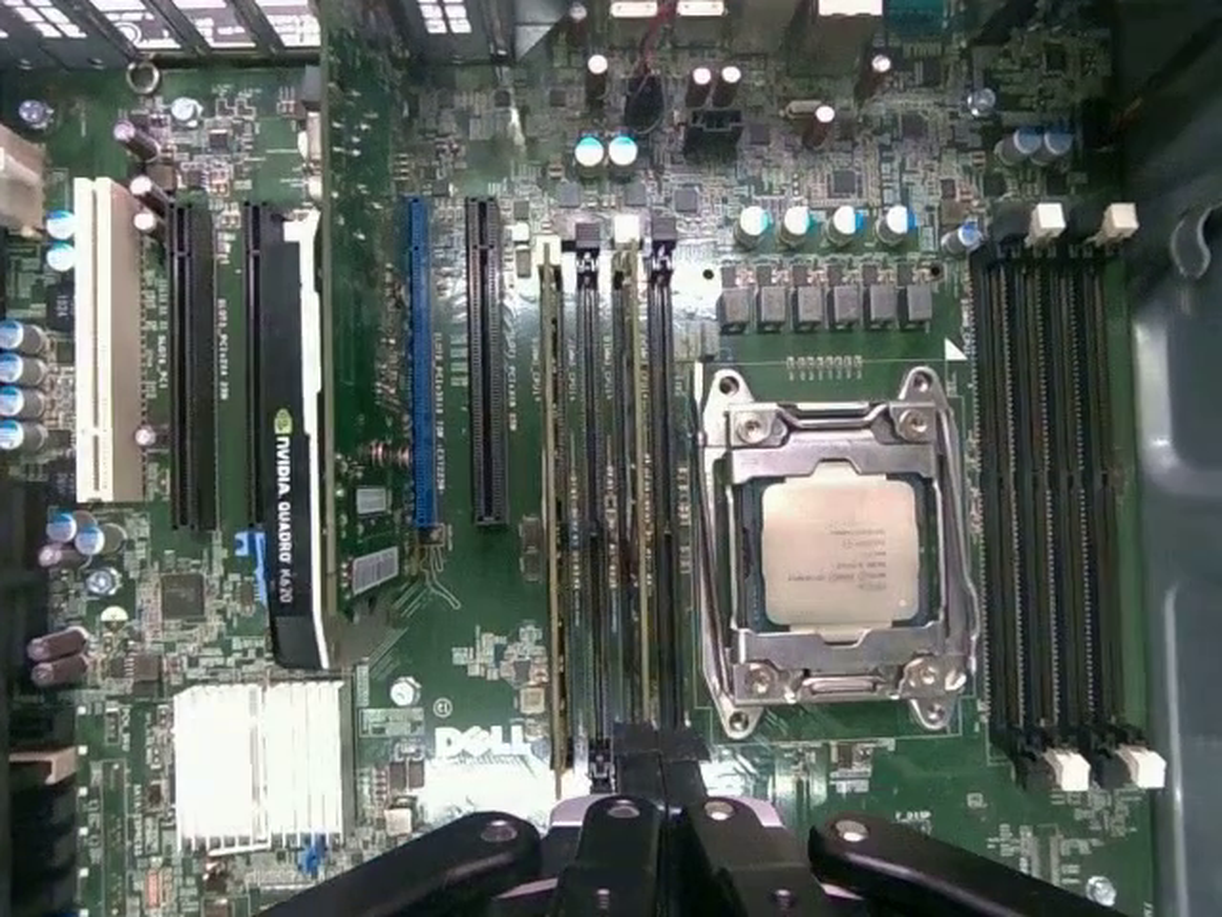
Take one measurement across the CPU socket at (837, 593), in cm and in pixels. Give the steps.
Physical span ≈ 8.2 cm
Endpoints: (830, 404), (841, 700)
Apparent span = √((841 - 830)² + (700 - 404)²) = 296 px
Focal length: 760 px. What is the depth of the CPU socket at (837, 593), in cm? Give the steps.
Distance from the camera = focal length × physical span / apparent span = 760 × 8.2 / 296 = 21.1 cm
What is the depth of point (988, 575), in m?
0.215
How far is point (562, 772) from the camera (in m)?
0.206
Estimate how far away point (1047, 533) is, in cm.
21.3
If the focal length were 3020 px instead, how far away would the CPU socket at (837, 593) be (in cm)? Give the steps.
Distance from the camera = focal length × physical span / apparent span = 3020 × 8.2 / 296 = 83.7 cm
